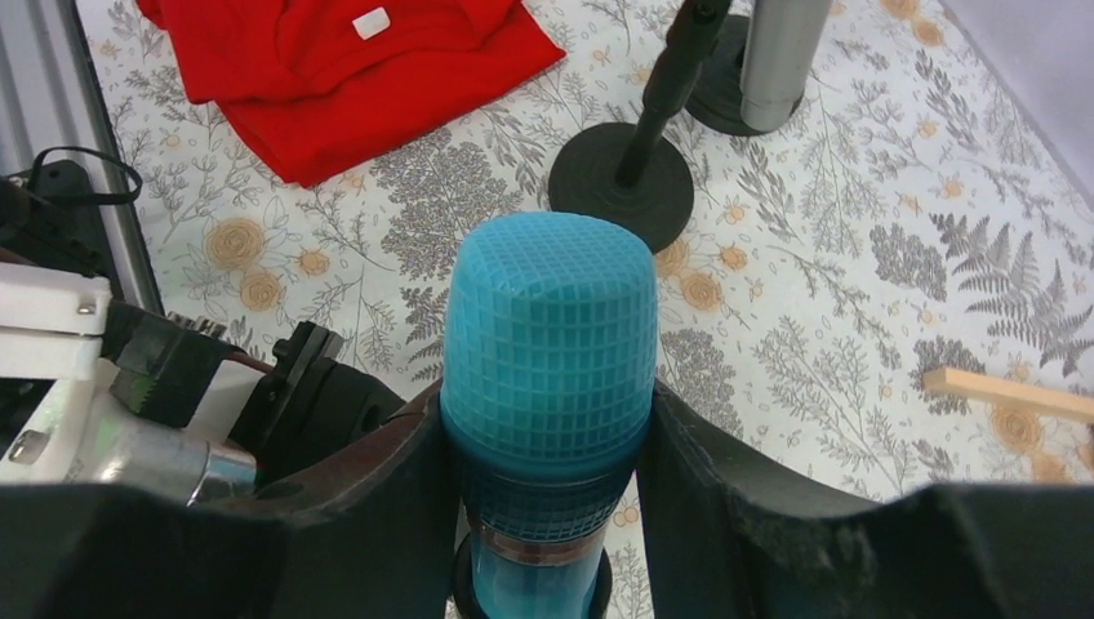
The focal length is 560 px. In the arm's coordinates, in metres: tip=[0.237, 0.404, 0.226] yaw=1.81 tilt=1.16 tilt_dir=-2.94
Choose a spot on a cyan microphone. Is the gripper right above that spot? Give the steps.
Cyan microphone: pixel (552, 297)
Spot straight below the gripper: (549, 384)
Gap right in the image ≈ -0.004 m
Gap up in the image ≈ 0.005 m
Image right, in the arm's axes = (cos(yaw), sin(yaw)) = (cos(1.81), sin(1.81)) = (-0.237, 0.972)
Image up, in the arm's axes = (-sin(yaw), cos(yaw)) = (-0.972, -0.237)
Move = gap right * image right + gap up * image up = -0.004 * (-0.237, 0.972) + 0.005 * (-0.972, -0.237) = (-0.004, -0.005) m
New position = tip + move = (0.237, 0.404) + (-0.004, -0.005) = (0.233, 0.399) m
Distance to move = sqrt((-0.004)^2 + (-0.005)^2) = 0.006 m
Lined up (within 0.02 m)? 0.006 < 0.02, so yes
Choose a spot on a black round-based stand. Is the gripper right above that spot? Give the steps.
Black round-based stand: pixel (648, 206)
Spot straight below the gripper: (549, 384)
Gap right in the image ≈ 0.089 m
Gap up in the image ≈ 0.165 m
Image right, in the arm's axes = (cos(yaw), sin(yaw)) = (cos(1.81), sin(1.81)) = (-0.237, 0.972)
Image up, in the arm's axes = (-sin(yaw), cos(yaw)) = (-0.972, -0.237)
Move = gap right * image right + gap up * image up = 0.089 * (-0.237, 0.972) + 0.165 * (-0.972, -0.237) = (-0.181, 0.047) m
New position = tip + move = (0.237, 0.404) + (-0.181, 0.047) = (0.056, 0.451) m
Distance to move = sqrt((-0.181)^2 + 0.047^2) = 0.187 m
Lined up (within 0.02 m)? 0.187 >= 0.02, so no
